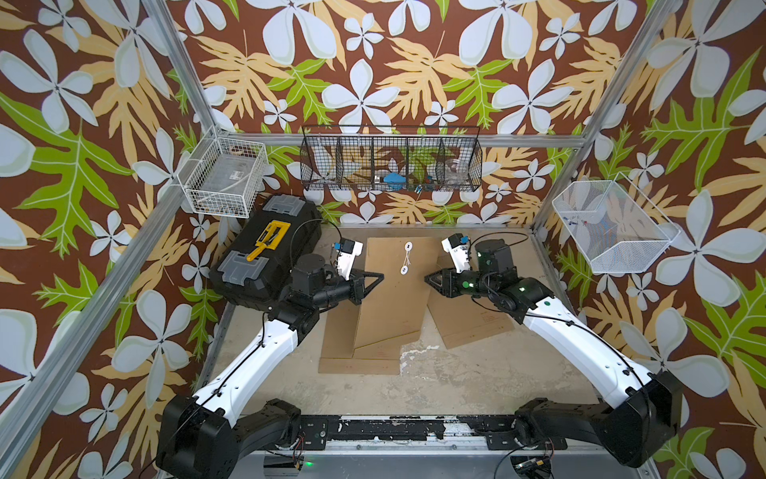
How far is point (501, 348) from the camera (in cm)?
91.6
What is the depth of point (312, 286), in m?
0.58
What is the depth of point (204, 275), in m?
0.90
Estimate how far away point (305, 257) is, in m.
0.60
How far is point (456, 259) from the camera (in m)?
0.69
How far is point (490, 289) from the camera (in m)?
0.57
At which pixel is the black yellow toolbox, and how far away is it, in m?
(247, 274), 0.857 m
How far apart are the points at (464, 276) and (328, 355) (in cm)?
48.8
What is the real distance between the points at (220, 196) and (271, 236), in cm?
22.2
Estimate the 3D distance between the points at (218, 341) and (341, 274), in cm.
57.7
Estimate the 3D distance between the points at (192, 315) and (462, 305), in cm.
84.5
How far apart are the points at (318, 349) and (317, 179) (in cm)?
61.4
